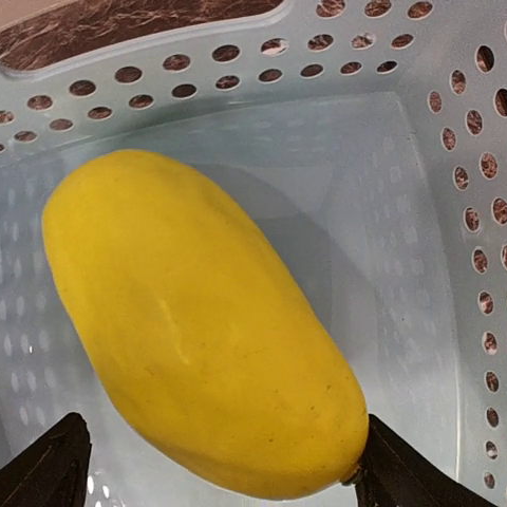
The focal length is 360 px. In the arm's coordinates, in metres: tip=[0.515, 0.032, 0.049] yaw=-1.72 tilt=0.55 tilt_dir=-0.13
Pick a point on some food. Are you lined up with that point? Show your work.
Food: at (214, 358)
Where the gripper would land: (221, 437)
Error right in the picture ~ -0.001 m
Error up in the picture ~ 0.027 m
Picture right, in the arm's axes = (cos(yaw), sin(yaw)) = (cos(-1.72), sin(-1.72)) = (-0.149, -0.989)
Picture up, in the arm's axes = (-sin(yaw), cos(yaw)) = (0.989, -0.149)
Move = error right * picture right + error up * picture up = -0.001 * (-0.149, -0.989) + 0.027 * (0.989, -0.149) = (0.027, -0.003) m
Goal = tip + move = (0.515, 0.032) + (0.027, -0.003) = (0.542, 0.029) m
Distance to move = sqrt(0.027**2 + (-0.003)**2) = 0.027 m
Lined up (within 0.02 m)? 0.027 >= 0.02, so no
